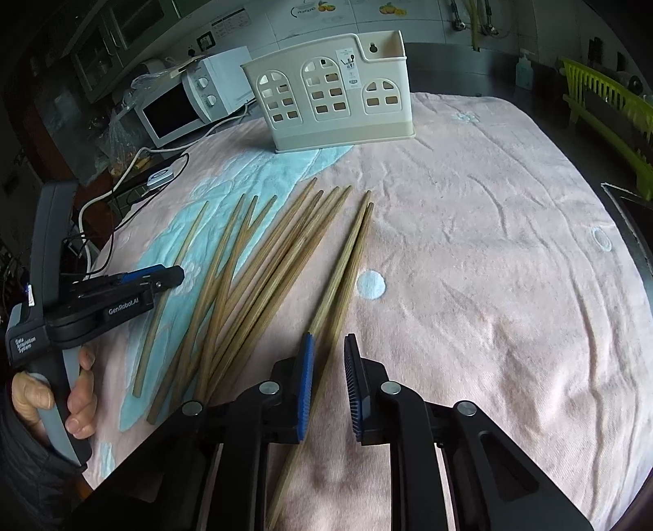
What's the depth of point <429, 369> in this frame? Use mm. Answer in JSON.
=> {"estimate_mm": 120}
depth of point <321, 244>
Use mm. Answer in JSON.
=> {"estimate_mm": 194}
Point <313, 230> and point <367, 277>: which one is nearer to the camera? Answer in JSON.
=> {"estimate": "point <367, 277>"}
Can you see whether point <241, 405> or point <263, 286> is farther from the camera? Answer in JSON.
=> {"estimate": "point <263, 286>"}
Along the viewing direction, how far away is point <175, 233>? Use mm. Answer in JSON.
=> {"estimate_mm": 270}
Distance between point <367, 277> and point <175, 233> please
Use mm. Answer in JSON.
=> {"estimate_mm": 245}
